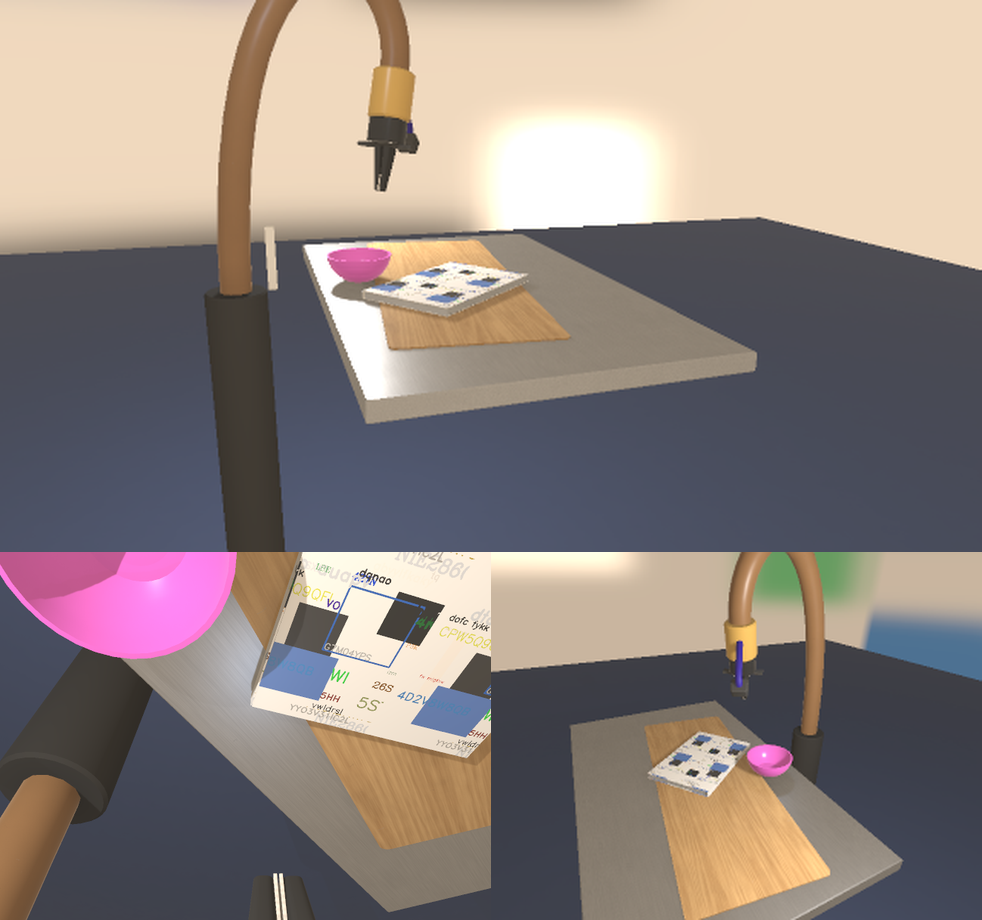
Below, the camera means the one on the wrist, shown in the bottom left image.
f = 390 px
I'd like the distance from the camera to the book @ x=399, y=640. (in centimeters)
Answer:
Looks like 22.1 centimeters.
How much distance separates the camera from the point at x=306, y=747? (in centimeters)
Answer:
I'd estimate 30.0 centimeters.
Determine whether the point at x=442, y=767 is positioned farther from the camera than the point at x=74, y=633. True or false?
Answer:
True
